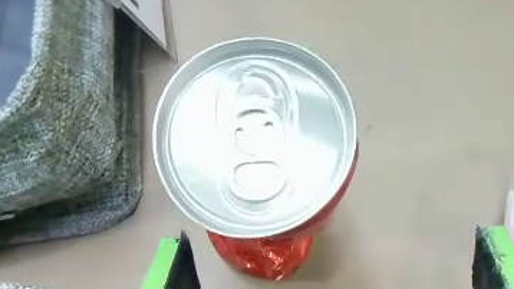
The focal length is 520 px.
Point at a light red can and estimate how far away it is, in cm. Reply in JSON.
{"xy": [256, 121], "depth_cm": 12.9}
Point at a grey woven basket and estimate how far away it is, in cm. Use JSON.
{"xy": [46, 147], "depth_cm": 17.8}
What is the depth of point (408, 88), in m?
0.28
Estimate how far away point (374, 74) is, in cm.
28.0
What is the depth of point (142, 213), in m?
0.24
